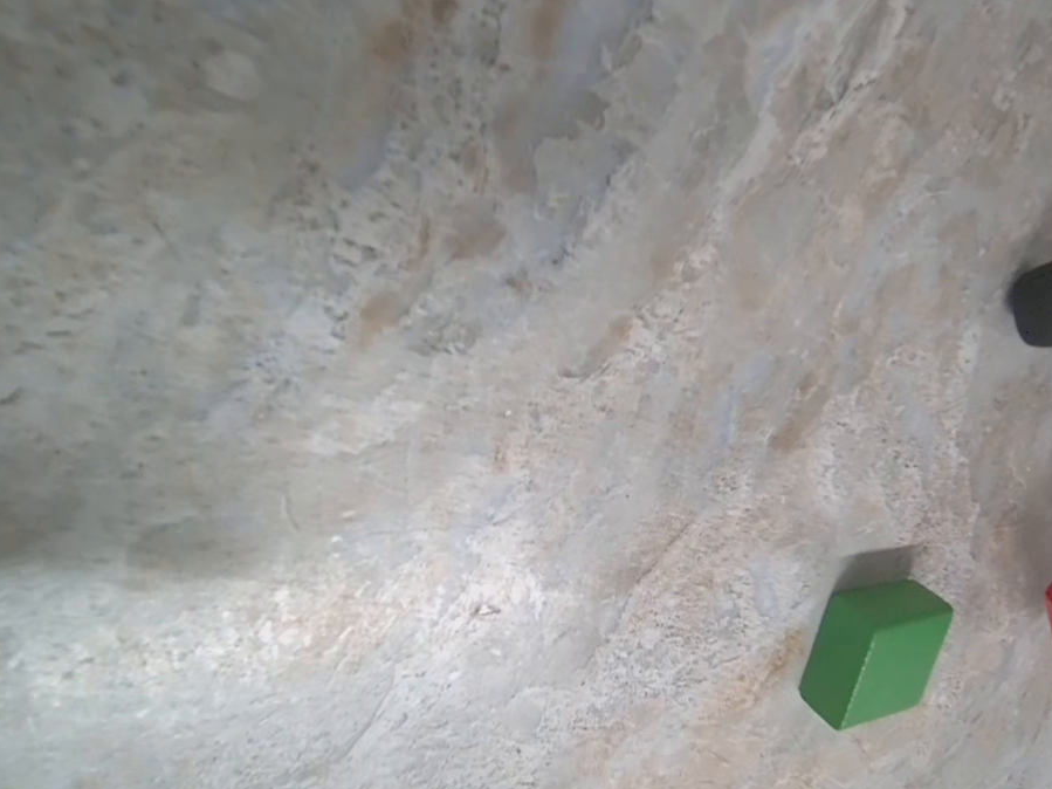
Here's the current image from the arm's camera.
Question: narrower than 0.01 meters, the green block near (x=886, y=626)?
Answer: No

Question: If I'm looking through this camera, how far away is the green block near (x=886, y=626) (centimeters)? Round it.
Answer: ~19 centimeters

